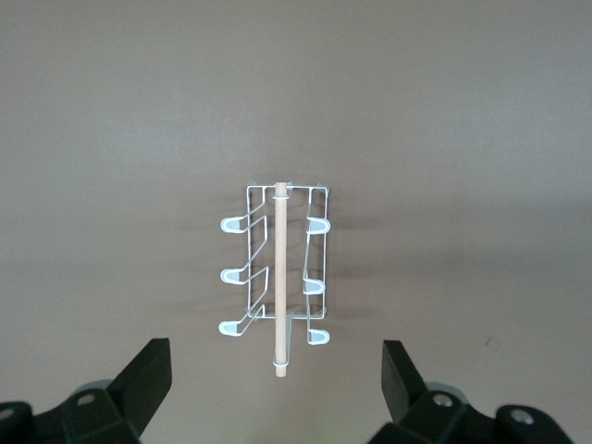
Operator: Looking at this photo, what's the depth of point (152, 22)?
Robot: approx. 56.6 centimetres
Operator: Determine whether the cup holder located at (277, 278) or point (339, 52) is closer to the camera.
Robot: the cup holder located at (277, 278)
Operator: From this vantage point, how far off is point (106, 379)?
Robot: approx. 63.1 centimetres
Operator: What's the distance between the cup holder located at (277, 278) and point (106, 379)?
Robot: approx. 42.4 centimetres
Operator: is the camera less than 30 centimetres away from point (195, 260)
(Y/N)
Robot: N
